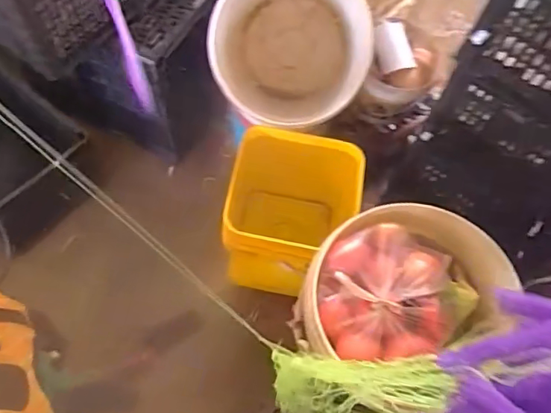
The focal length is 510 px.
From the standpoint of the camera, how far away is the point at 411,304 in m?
0.717

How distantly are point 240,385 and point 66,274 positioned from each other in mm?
533

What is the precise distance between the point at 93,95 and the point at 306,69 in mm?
549

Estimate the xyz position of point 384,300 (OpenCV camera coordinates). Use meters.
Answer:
(0.152, 0.131, 0.712)

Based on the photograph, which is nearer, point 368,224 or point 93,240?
point 368,224

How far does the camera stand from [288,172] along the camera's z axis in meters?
1.221

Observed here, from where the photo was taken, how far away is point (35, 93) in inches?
49.53

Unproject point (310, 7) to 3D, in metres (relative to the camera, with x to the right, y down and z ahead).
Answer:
(0.085, -0.480, 1.236)

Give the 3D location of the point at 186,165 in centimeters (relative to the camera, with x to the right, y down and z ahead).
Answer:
(-25.1, -11.4, 144.0)

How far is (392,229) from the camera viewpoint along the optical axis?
773 mm

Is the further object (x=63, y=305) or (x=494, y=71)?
(x=63, y=305)

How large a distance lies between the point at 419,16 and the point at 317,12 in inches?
32.03

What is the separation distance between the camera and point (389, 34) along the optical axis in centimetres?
127.0

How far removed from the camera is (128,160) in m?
1.446

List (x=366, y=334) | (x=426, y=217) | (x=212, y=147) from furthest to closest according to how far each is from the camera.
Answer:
1. (x=212, y=147)
2. (x=426, y=217)
3. (x=366, y=334)

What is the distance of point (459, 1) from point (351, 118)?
0.802 metres

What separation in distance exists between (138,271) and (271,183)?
1.397 feet

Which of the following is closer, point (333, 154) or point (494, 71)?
point (494, 71)

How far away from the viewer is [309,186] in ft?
4.037

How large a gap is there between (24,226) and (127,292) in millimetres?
337

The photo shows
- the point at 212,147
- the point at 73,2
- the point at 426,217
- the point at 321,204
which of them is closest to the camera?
the point at 426,217

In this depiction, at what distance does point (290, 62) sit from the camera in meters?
1.265

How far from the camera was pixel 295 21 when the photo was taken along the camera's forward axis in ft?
4.111
